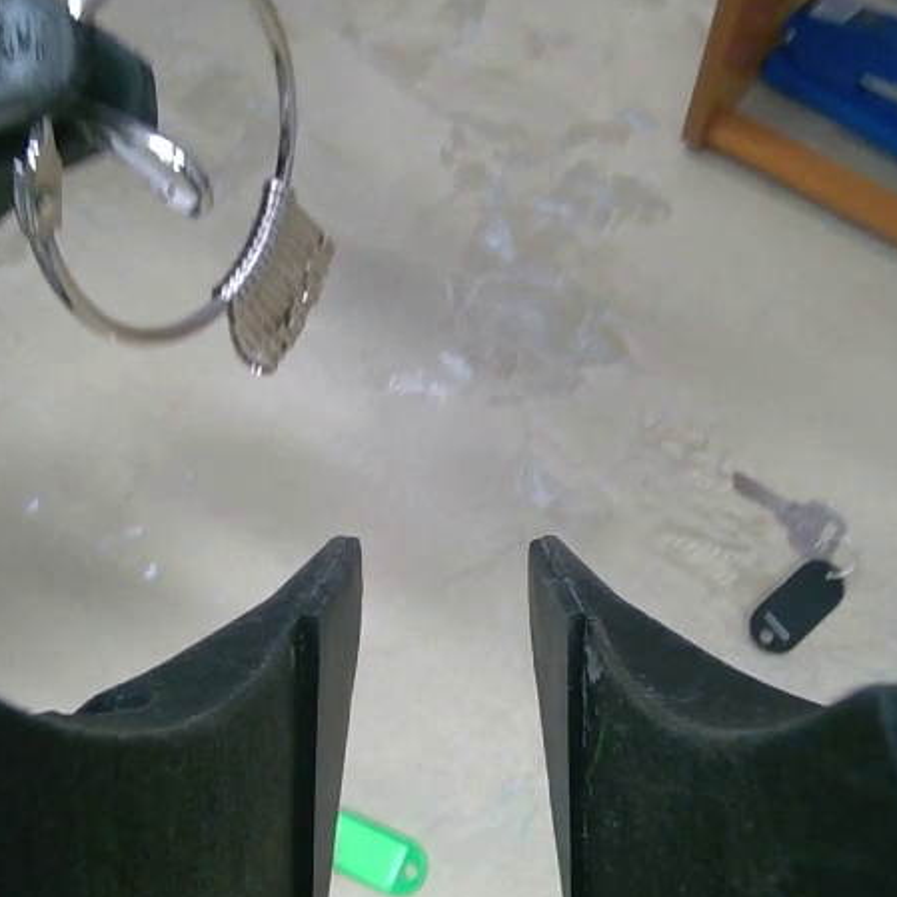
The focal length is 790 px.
**How much does the tag at (x=808, y=598) measure along its longest side (metres)?**
About 0.047 metres.

**How wide is the tag at (x=808, y=598), so I know how far to open the claw (metres)?**
About 0.021 metres.

